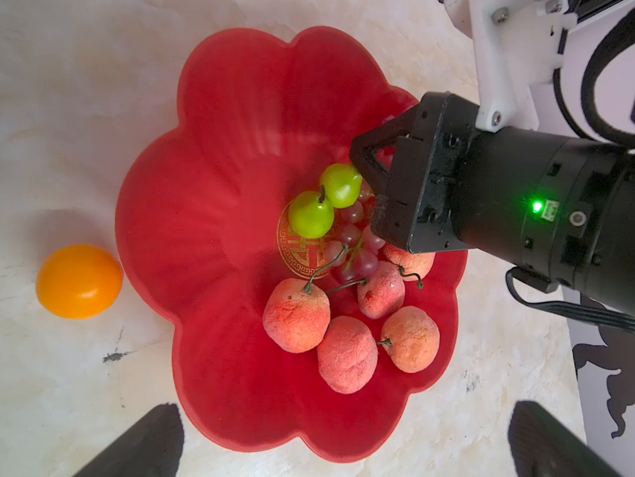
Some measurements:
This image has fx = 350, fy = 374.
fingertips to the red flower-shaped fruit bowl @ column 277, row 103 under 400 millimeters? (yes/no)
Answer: Yes
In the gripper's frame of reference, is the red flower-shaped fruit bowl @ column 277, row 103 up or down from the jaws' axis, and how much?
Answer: 52 millimeters up
